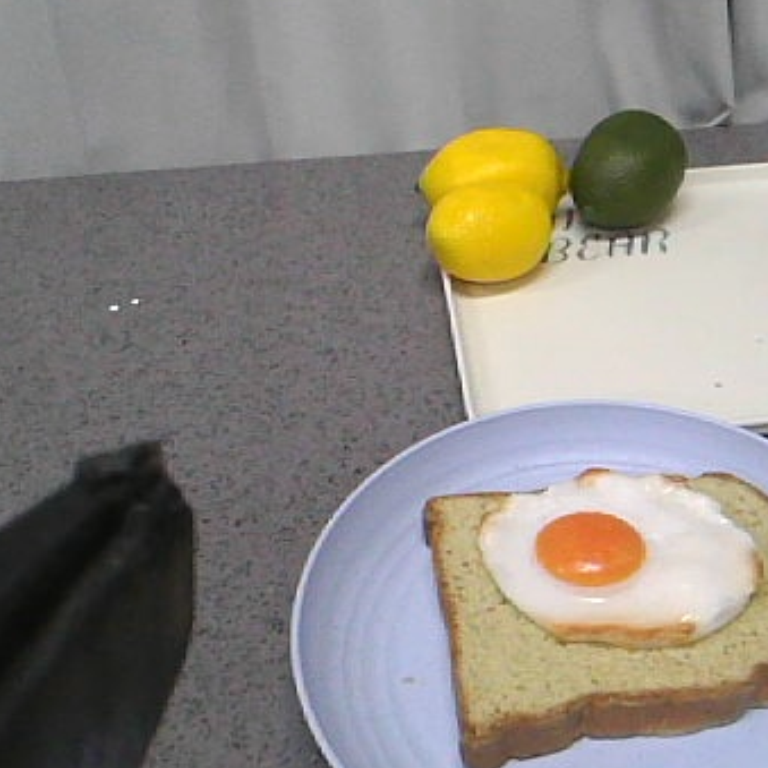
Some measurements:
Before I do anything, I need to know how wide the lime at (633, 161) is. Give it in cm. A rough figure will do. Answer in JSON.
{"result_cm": 6}
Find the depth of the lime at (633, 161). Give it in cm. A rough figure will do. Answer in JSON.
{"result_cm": 66}
